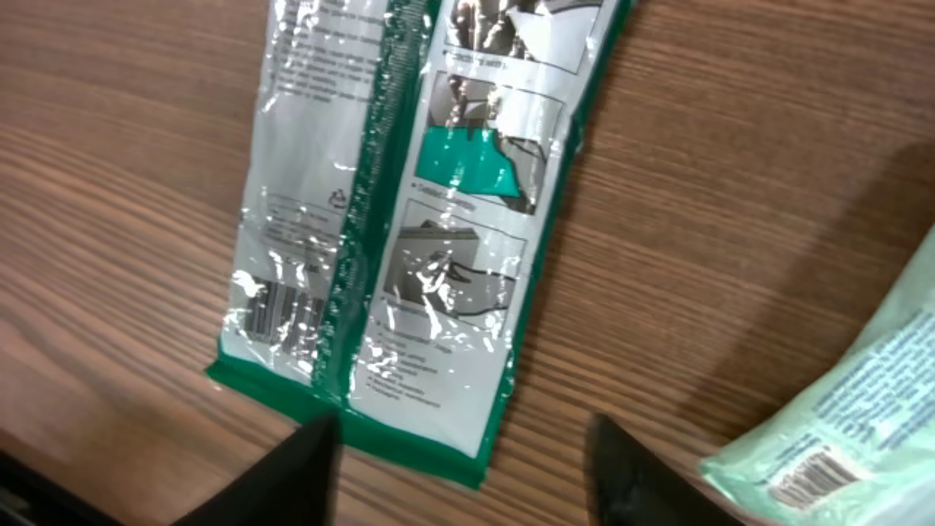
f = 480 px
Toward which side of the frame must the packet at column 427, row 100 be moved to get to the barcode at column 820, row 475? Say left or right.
Right.
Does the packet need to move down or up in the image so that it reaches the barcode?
Down.
